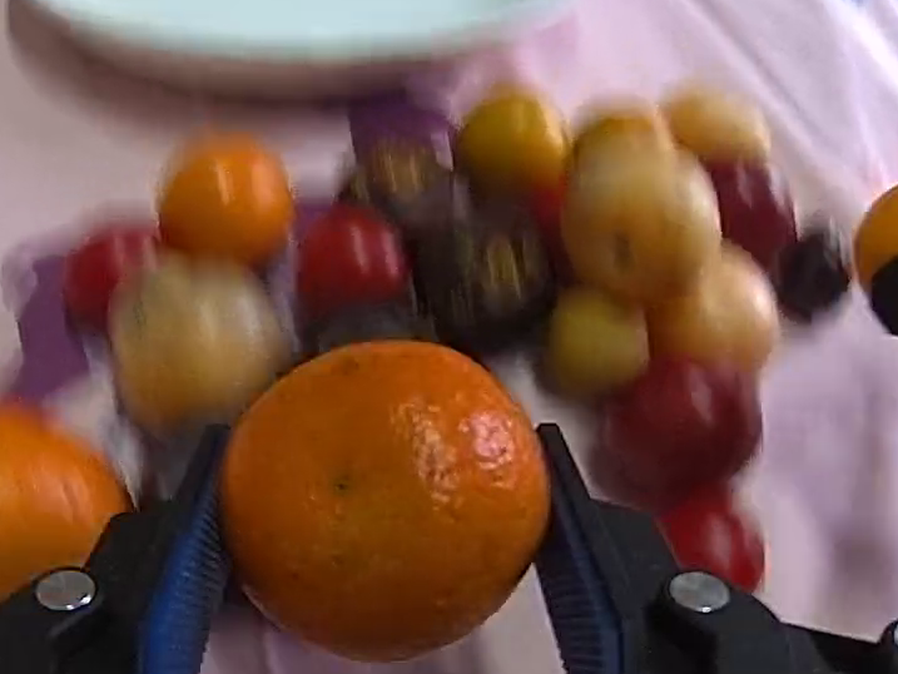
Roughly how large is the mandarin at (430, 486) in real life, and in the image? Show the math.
Real size ≈ 4.4 cm
Opposite edges: (227, 546), (542, 454)
Size in pixels = √((542 - 227)² + (546 - 454)²) = 328 px
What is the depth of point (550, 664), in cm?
14.8
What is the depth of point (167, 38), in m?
0.228
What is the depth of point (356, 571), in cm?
8.7
